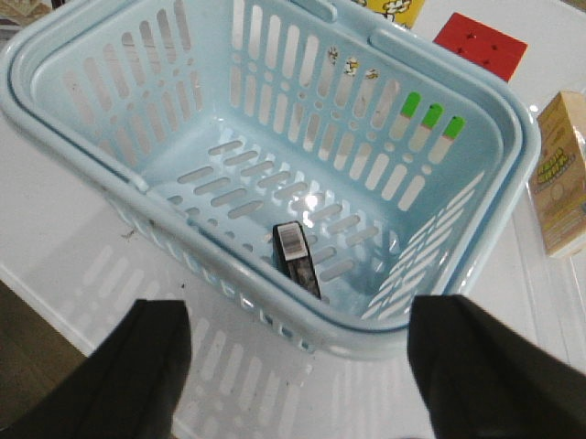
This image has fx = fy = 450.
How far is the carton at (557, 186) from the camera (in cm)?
46.1
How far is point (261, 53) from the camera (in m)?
0.407
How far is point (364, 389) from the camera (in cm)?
38.4
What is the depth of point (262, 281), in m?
0.222
